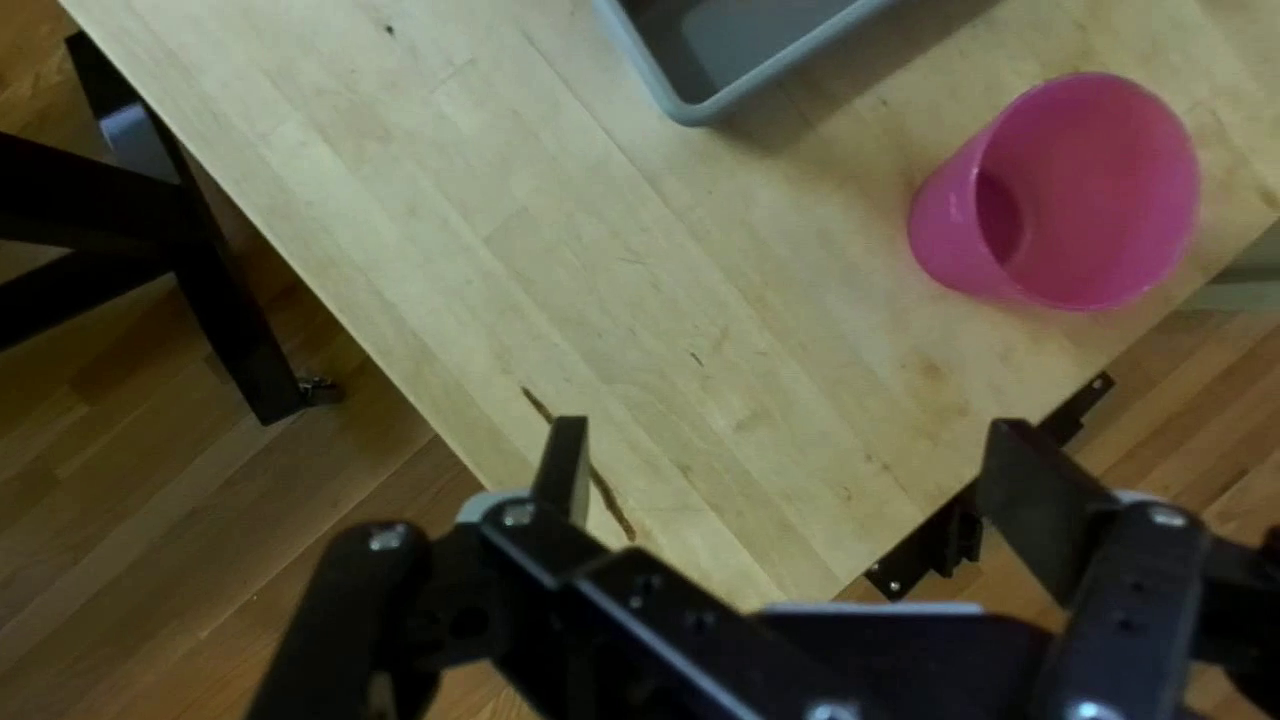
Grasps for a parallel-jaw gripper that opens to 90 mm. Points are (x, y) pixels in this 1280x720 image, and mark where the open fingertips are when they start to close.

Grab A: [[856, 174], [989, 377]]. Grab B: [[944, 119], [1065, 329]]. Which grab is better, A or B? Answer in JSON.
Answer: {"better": "B", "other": "slips"}

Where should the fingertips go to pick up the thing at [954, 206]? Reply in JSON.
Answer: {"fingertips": [[1005, 86], [1063, 327]]}

